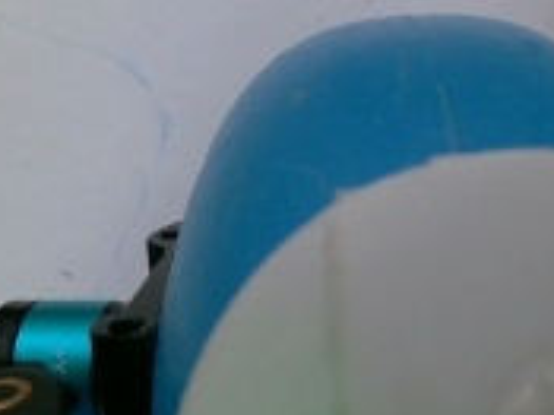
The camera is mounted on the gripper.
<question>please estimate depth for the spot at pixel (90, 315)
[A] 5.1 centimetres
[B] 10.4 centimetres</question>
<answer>B</answer>
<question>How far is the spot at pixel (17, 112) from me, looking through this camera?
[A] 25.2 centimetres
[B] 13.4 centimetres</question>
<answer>A</answer>
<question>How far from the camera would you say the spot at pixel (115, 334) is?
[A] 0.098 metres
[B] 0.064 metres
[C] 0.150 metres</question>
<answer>A</answer>
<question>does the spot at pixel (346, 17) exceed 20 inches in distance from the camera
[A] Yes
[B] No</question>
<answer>B</answer>
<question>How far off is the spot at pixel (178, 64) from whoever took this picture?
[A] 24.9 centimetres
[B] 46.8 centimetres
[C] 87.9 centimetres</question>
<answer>A</answer>
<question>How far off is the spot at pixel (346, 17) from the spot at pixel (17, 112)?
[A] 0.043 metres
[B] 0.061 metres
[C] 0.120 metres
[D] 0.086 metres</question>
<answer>C</answer>
